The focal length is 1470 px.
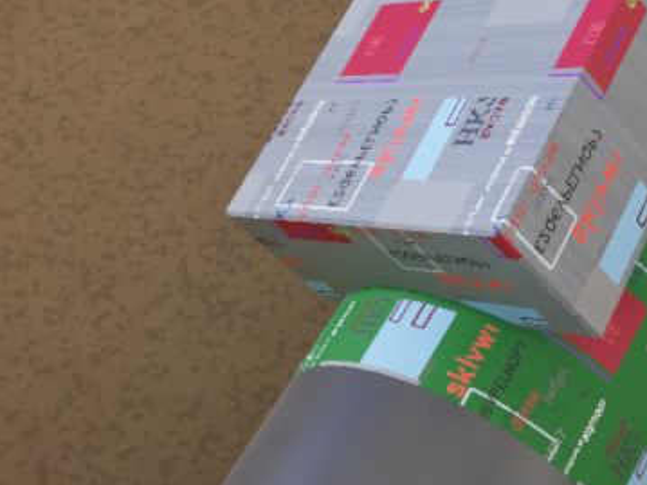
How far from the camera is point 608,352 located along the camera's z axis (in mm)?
313

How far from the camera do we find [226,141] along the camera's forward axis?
0.510 meters

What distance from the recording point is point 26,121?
0.520 metres

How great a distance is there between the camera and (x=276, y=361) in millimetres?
464

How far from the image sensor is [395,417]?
11.91 inches

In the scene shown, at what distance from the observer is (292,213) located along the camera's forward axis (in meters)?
0.324

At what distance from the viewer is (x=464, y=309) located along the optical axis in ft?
1.033
